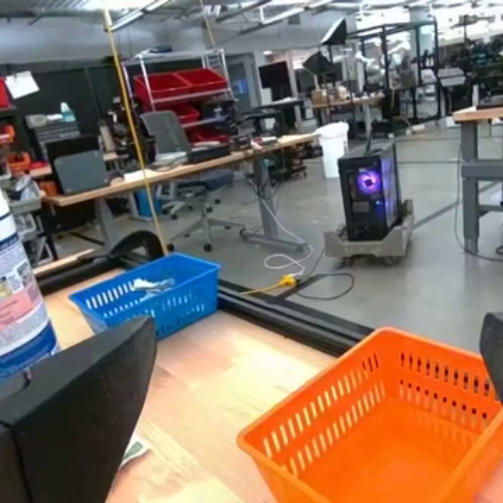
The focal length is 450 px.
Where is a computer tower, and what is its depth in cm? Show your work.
Pixel: (369, 168)
Opposite edges: (366, 151), (377, 239)
Span in pixels = sqrt((377 - 366)^2 + (239 - 151)^2) = 89 px
Physical span: about 47.9 cm
Distance from the camera = focal length * physical span / span in pixels = 450 * 47.9 / 89 = 242.2 cm
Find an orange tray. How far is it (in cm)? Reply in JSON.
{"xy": [390, 431], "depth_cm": 32.3}
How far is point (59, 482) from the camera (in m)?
0.069
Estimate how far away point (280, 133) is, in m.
3.125
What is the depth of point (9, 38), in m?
3.749
